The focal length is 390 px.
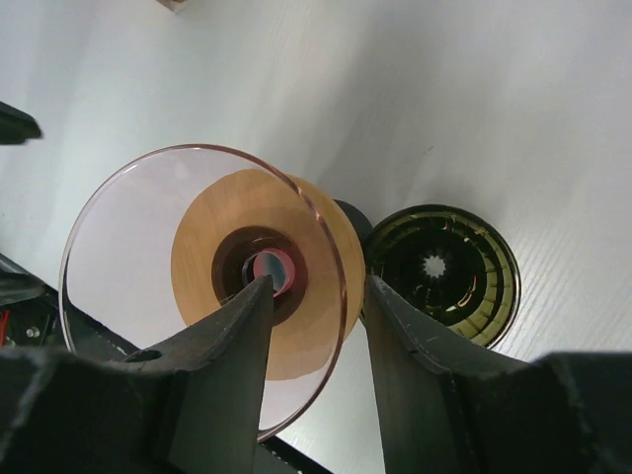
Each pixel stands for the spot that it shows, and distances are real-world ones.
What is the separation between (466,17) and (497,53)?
39 millimetres

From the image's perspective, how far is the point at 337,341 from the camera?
20.3cm

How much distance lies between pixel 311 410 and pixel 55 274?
0.356 m

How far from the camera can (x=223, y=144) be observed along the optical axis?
38.3 cm

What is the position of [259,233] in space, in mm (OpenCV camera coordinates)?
(-35, -4, 222)

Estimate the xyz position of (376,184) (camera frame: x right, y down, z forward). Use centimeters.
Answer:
(4.9, -4.9, 33.8)

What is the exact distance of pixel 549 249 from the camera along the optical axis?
299mm

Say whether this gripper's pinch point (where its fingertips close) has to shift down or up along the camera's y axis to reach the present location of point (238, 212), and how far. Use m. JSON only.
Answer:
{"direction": "up", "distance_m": 0.033}

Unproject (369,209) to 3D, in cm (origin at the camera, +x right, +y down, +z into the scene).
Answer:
(4.3, -2.7, 34.2)

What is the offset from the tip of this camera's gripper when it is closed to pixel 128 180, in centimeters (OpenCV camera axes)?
(-8.1, -4.3, 1.5)

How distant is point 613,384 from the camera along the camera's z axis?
0.031 m

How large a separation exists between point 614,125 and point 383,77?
178 millimetres

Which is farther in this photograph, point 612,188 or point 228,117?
point 228,117

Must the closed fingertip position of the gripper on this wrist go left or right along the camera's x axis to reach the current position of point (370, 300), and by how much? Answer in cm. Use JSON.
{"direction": "right", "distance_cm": 1.8}

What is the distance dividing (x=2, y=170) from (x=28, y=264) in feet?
0.409

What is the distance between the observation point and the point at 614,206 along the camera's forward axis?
0.929ft

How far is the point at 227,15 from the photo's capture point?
0.371 meters

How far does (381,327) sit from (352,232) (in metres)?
0.100

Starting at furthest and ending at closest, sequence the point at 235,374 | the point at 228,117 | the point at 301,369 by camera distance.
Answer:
1. the point at 228,117
2. the point at 301,369
3. the point at 235,374

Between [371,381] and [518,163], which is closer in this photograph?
[518,163]

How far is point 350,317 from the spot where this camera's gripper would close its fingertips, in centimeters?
6.2

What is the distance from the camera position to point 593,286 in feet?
0.957

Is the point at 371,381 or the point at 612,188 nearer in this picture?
the point at 612,188

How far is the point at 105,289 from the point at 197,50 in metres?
0.295

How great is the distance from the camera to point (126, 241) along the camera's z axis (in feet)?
0.605

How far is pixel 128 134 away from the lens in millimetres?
419

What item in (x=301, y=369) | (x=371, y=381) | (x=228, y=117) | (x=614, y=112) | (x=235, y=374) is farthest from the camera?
(x=228, y=117)
